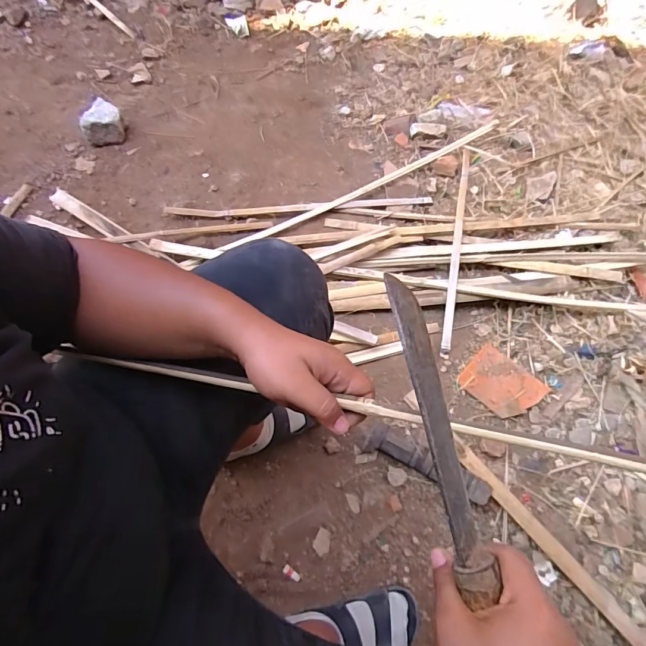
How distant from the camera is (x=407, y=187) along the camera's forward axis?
1.084m

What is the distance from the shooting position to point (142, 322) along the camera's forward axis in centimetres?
38.6

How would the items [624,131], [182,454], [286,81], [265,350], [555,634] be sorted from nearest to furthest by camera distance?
1. [555,634]
2. [265,350]
3. [182,454]
4. [624,131]
5. [286,81]

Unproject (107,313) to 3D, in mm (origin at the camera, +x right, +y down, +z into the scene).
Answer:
(-201, -9, 385)

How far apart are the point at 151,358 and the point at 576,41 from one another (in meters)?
1.587

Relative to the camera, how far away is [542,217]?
100.3 centimetres

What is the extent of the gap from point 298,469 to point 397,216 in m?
0.650

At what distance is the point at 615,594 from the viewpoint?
0.700 meters

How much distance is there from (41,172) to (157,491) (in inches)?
42.09

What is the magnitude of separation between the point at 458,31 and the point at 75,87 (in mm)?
1263

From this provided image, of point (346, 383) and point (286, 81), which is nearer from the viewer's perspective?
point (346, 383)

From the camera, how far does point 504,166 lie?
108.5 cm

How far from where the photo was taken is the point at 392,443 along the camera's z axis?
77.1cm

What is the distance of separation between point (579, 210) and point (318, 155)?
68.4cm

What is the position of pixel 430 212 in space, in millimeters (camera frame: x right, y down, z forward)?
(271, -279, 1043)

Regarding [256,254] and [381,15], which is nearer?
[256,254]

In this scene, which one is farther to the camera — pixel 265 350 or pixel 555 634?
pixel 265 350

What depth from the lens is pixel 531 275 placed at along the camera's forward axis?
0.940m

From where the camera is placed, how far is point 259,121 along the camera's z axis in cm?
123.8

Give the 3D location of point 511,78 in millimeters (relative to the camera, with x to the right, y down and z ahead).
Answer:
(566, -734, 1241)

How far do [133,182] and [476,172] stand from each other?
0.897 meters

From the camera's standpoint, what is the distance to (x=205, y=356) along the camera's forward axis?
0.397m

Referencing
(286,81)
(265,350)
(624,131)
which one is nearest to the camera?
(265,350)
